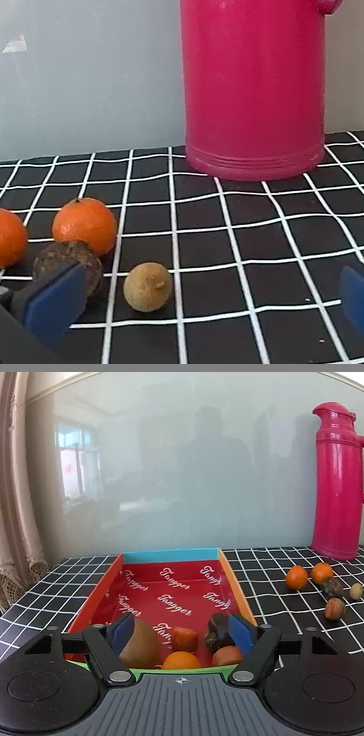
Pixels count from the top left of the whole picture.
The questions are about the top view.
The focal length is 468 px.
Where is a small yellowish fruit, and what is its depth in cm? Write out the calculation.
Position in the image: (148, 287)
Opposite edges: (123, 287), (172, 287)
Apparent size = 172 - 123 = 49 px
True size ~ 2.6 cm
Depth = focal length * true size / apparent size = 468 * 2.6 / 49 = 24.8 cm
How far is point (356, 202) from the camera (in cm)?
35.3
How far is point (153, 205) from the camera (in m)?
0.360
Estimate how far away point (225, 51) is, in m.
0.374
